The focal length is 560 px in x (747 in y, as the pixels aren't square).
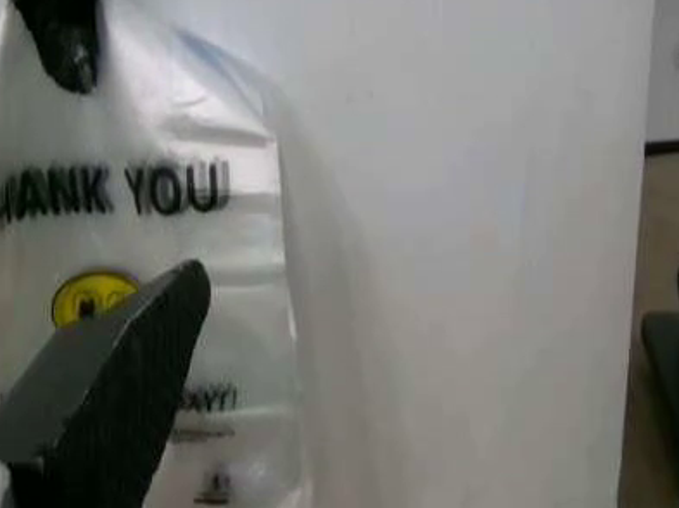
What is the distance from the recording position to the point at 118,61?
46.3cm

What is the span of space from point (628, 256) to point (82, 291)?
516mm

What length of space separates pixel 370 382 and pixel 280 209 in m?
0.172

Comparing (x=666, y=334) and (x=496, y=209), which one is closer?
(x=496, y=209)

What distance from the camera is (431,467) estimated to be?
1.906ft

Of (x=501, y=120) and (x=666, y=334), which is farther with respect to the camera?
(x=666, y=334)

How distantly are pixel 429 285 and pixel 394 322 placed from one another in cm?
4.3

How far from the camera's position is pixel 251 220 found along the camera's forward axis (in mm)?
464

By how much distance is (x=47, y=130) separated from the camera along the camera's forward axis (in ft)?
1.593

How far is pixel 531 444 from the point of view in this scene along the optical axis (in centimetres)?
58.3

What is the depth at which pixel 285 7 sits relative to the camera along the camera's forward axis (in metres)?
0.482

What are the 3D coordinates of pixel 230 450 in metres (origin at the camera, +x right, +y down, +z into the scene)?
(-0.095, 0.129, 0.500)

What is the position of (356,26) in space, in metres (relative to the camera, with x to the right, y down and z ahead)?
(0.015, -0.146, 0.487)

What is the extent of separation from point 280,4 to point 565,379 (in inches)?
15.43

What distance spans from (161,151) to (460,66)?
0.260 metres

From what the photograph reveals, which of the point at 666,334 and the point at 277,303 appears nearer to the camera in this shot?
the point at 277,303

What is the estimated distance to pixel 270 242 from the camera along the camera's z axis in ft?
1.529

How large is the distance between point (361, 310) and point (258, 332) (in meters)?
0.109

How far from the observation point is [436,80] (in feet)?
1.637

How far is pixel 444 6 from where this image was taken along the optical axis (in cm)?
48.6

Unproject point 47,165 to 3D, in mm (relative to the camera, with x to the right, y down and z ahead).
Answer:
(-245, -56, 493)
